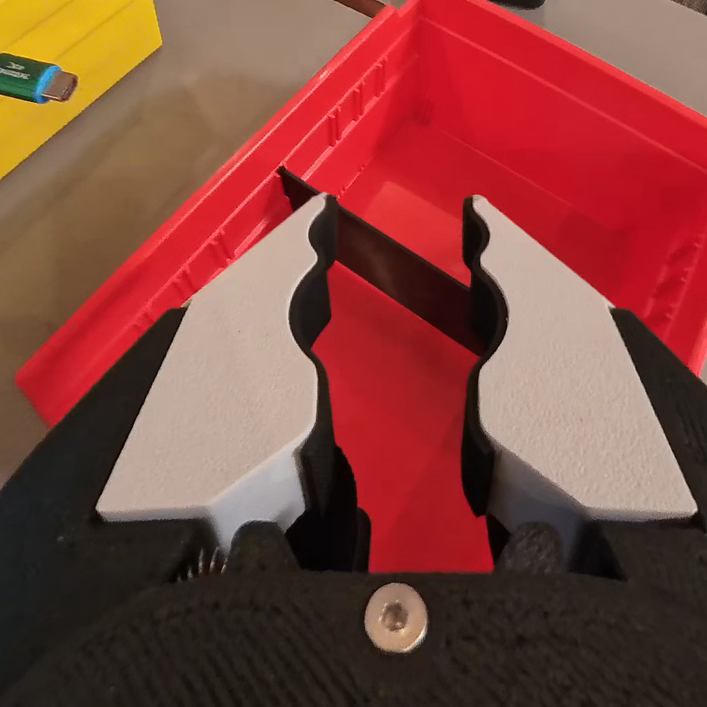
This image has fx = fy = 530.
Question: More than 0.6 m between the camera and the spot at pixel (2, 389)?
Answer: No.

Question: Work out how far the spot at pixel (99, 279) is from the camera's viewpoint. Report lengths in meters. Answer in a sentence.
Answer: The distance from the camera to the spot at pixel (99, 279) is 0.322 m.

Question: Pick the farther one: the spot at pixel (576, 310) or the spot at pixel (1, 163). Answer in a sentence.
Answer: Of the spot at pixel (576, 310) and the spot at pixel (1, 163), the more distant from the viewpoint is the spot at pixel (1, 163).

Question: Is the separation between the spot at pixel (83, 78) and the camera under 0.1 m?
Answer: No.

